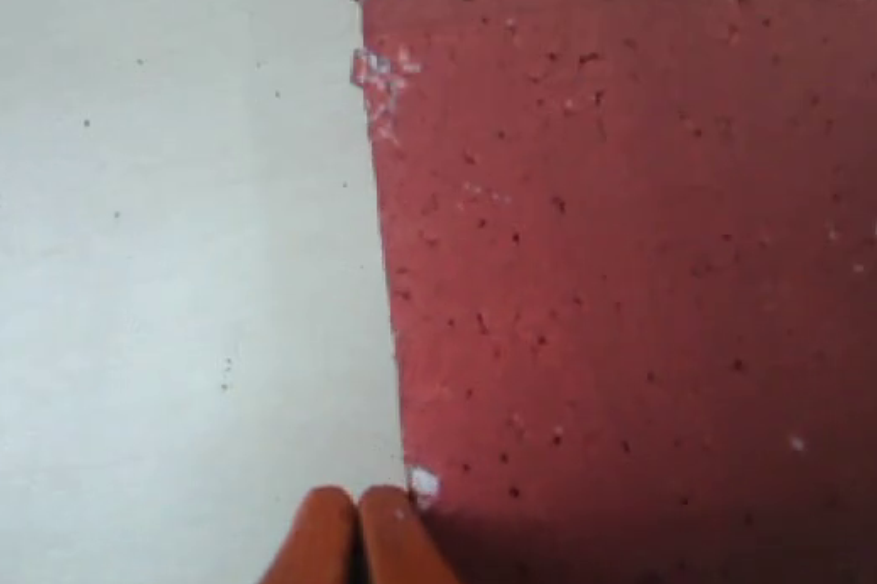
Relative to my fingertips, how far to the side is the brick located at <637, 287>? 1.5 in to the right
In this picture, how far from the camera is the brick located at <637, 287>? 4.4 in
